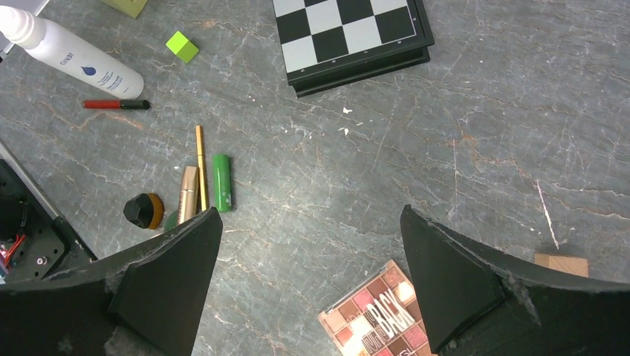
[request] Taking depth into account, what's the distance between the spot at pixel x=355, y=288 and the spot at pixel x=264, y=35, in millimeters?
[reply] Roughly 327 mm.
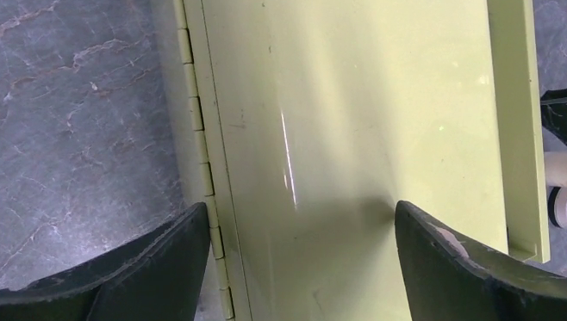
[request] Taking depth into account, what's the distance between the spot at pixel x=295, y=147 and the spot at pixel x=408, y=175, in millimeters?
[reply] Roughly 52 mm.
